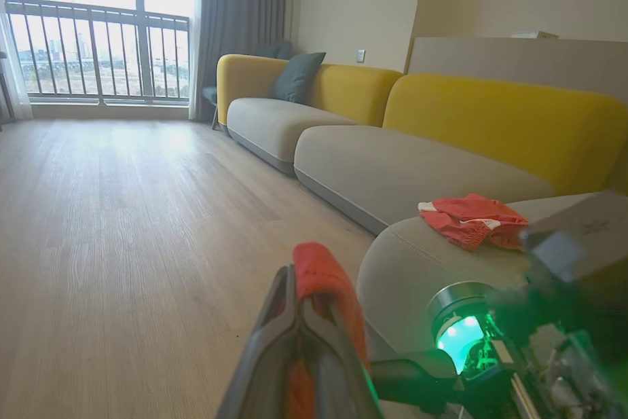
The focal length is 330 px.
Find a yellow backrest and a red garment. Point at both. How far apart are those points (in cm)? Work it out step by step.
Yellow backrest: at (550, 130), depth ≈ 127.9 cm
Red garment: at (472, 218), depth ≈ 62.6 cm
Difference across the image ≈ 75.6 cm
Depth difference = 127.9 − 62.6 = 65.3 cm
Total distance = √(difference across the image² + depth difference²) = √(75.6² + 65.3²) = 99.9 cm
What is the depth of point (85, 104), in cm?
303.2
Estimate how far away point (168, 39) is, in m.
3.39
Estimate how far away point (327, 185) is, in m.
1.61
